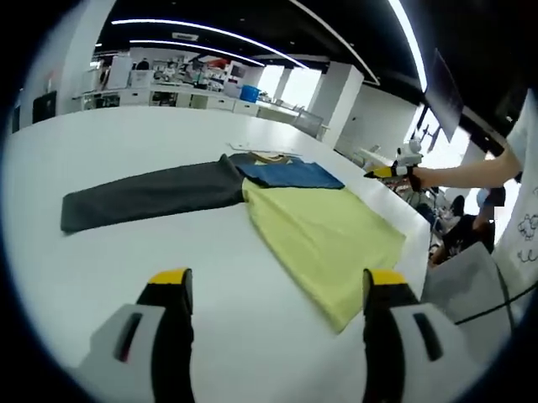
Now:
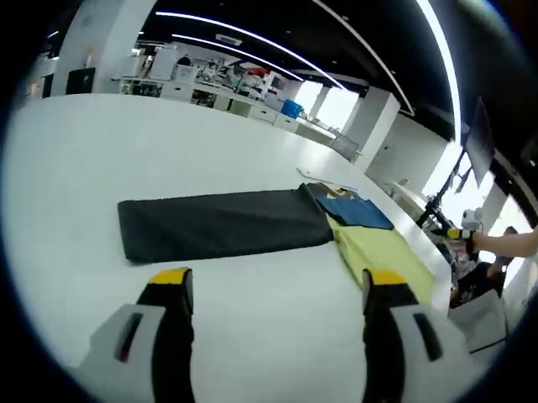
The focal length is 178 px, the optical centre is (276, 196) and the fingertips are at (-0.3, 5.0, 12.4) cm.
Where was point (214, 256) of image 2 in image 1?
[121, 222]
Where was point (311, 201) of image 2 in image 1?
[229, 169]
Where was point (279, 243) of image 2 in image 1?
[178, 207]
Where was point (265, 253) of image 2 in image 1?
[163, 217]
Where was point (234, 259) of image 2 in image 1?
[136, 223]
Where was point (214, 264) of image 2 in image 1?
[118, 227]
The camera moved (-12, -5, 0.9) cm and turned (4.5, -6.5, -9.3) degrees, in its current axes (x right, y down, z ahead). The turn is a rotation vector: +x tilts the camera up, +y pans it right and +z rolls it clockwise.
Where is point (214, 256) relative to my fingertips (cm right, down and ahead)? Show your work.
In image 1: (121, 222)
Lens distortion: too large to triangulate
Estimated depth ~ 17.4 cm
Right of the camera ~ -6.5 cm
Down from the camera ~ 6.4 cm
From the fingertips = (right, down, depth) - fingertips = (-6.5, 6.4, 17.4) - (-0.3, 5.0, 12.4) = (-6.2, 1.4, 5.0) cm
Is that point where the fingertips would close? no
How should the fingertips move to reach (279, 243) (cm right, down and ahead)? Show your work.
In image 1: (178, 207)
Lens distortion: too large to triangulate
Estimated depth ~ 23.2 cm
Right of the camera = (x - centre x) * depth / focal length = (279 - 276) * 23.2 / 178 = 0.4 cm
Down from the camera = (y - centre y) * depth / focal length = (243 - 196) * 23.2 / 178 = 6.1 cm
From the fingertips = (right, down, depth) - fingertips = (0.4, 6.1, 23.2) - (-0.3, 5.0, 12.4) = (0.7, 1.1, 10.8) cm
Is that point where the fingertips would close? no
